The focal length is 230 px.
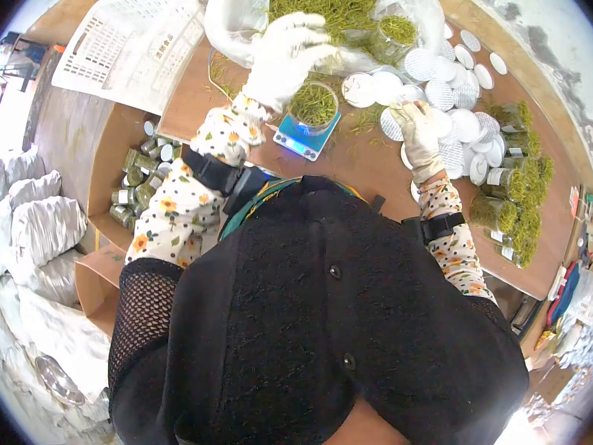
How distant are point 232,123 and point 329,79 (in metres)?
0.342

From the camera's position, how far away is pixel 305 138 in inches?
18.42

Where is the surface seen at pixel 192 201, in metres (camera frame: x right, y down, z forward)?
(-0.119, -0.023, 0.241)

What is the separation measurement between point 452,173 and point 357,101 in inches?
11.31

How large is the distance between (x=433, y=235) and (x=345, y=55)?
41.7 cm

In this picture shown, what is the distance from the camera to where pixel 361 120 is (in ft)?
1.524

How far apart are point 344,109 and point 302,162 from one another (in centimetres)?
15.9

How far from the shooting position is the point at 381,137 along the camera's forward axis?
47.4 cm

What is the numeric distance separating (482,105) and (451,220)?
453 millimetres

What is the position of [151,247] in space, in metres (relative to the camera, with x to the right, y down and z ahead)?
(-0.155, 0.027, 0.207)

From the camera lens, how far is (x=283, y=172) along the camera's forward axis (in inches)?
19.64

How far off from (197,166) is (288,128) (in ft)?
0.915

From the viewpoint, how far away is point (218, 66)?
44.1cm

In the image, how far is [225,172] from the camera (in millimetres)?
257

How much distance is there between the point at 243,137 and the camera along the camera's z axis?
23.8 centimetres

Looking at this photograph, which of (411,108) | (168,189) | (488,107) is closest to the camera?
(168,189)

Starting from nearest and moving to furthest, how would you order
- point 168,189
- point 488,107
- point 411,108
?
1. point 168,189
2. point 411,108
3. point 488,107

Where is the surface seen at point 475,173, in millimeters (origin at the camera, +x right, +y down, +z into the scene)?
(463, -123, 446)

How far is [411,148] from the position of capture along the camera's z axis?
34.4 cm

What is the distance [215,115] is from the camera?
0.230 meters

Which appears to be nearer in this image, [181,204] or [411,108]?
[181,204]

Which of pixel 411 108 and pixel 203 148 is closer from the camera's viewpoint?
pixel 203 148
